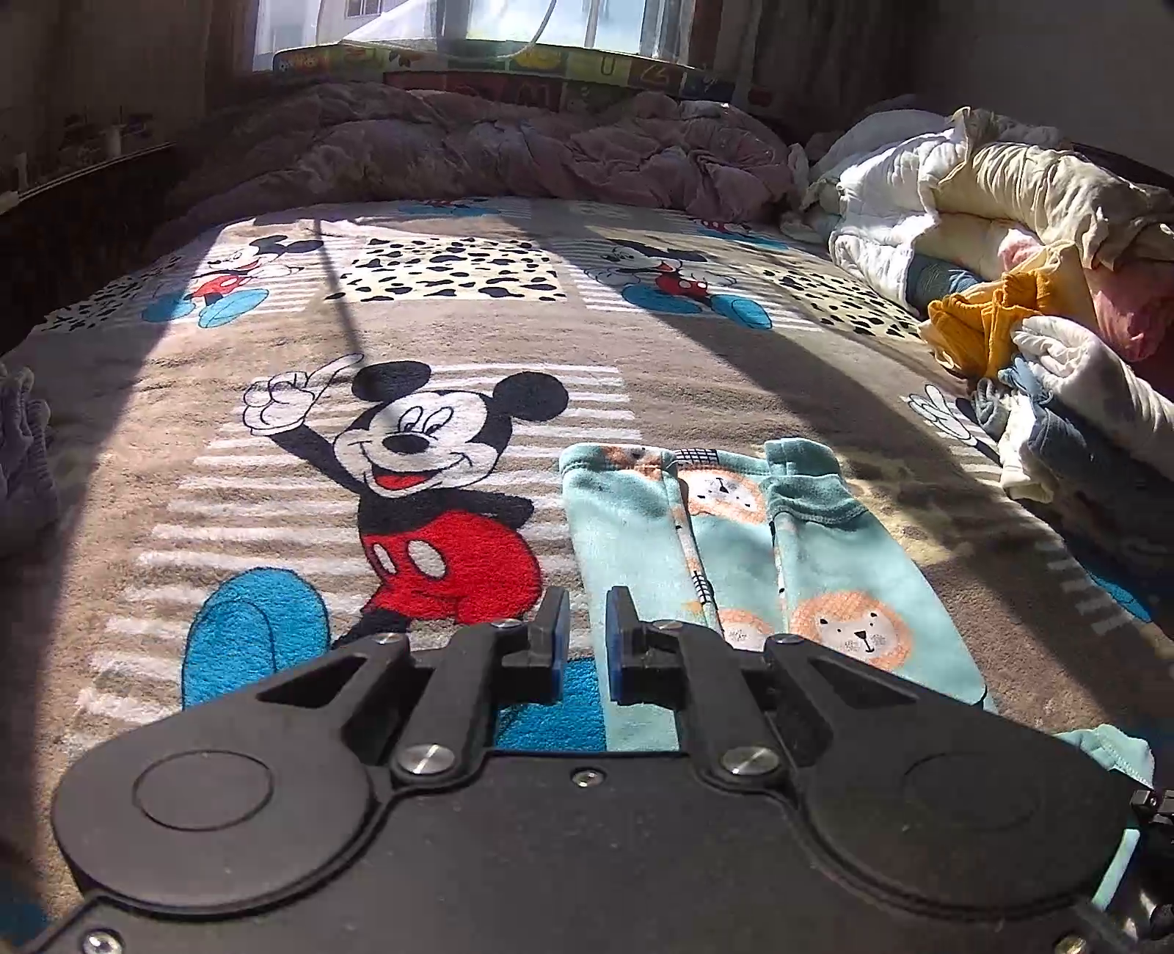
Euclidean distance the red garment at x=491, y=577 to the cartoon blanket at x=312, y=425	182 mm
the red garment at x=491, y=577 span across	80 mm
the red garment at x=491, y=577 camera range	251 mm
